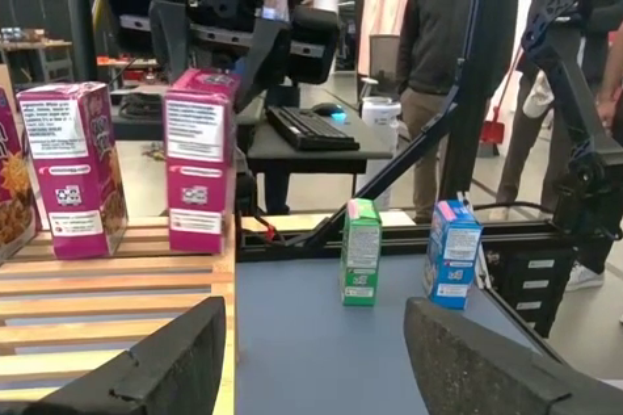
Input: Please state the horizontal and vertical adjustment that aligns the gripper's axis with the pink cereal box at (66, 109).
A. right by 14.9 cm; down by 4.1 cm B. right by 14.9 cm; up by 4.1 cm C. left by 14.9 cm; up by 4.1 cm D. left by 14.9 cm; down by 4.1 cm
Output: C
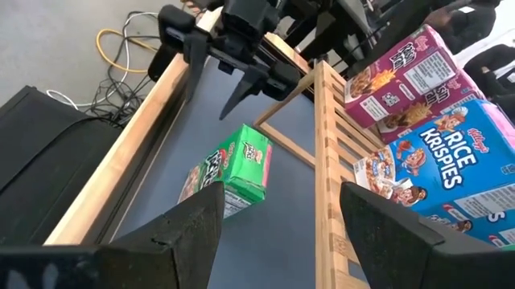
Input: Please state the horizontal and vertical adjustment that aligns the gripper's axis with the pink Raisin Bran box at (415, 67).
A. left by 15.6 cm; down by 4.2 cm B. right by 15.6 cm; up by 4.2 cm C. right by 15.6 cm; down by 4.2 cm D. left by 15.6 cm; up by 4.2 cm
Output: B
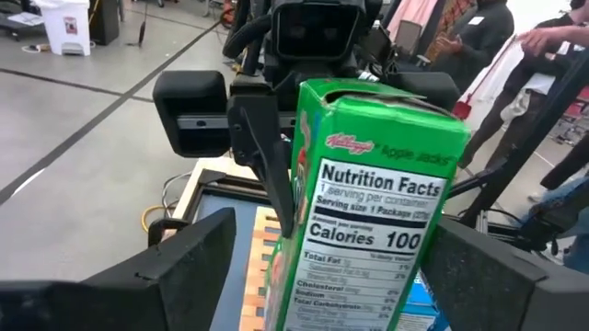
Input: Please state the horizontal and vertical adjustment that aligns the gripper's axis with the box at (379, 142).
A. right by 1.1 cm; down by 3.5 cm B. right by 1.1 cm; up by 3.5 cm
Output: B
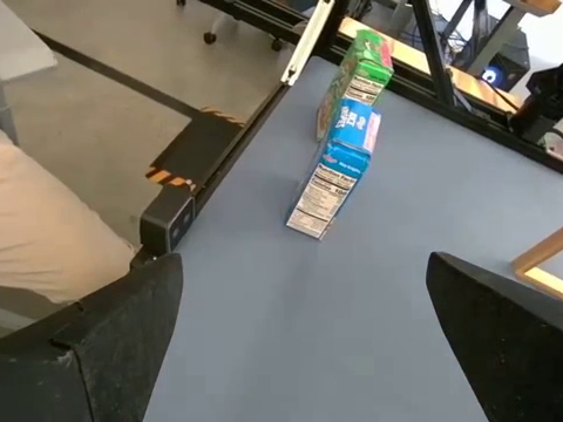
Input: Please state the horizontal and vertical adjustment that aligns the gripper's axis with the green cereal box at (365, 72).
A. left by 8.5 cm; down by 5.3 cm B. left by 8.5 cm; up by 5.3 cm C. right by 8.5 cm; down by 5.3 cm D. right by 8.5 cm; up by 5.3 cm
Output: D
